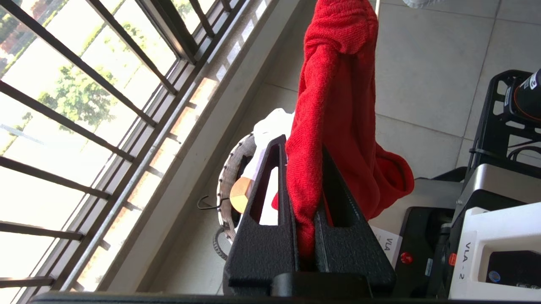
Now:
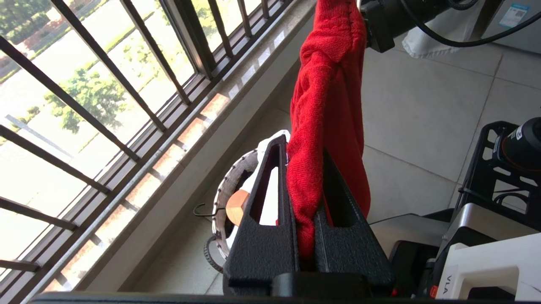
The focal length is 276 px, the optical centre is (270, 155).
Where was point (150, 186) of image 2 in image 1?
[150, 184]
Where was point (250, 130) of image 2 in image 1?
[244, 110]
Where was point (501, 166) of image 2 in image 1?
[514, 120]
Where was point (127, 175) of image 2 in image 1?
[124, 177]
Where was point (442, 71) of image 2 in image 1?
[438, 20]
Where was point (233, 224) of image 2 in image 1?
[239, 213]
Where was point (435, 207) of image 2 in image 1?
[443, 166]
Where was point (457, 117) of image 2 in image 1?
[458, 68]
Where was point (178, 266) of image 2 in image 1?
[192, 257]
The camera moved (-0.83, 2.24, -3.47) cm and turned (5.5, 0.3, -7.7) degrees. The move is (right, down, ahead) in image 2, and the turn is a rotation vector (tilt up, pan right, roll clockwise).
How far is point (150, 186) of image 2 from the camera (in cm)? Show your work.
In image 1: (150, 184)
Lens distortion: small
Corrected for the turn = (150, 184) rotated by (-5.5, -0.3, 7.7) degrees = (142, 194)
Parallax in x = 142 − 150 = -8 px, too small to triangulate
Depth by eye ≈ 88.4 cm
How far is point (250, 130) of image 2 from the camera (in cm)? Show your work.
In image 1: (244, 110)
Lens distortion: small
Corrected for the turn = (244, 110) rotated by (-5.5, -0.3, 7.7) degrees = (247, 134)
Parallax in y = 134 − 130 = 4 px, too small to triangulate
Depth by eye ≈ 124.8 cm
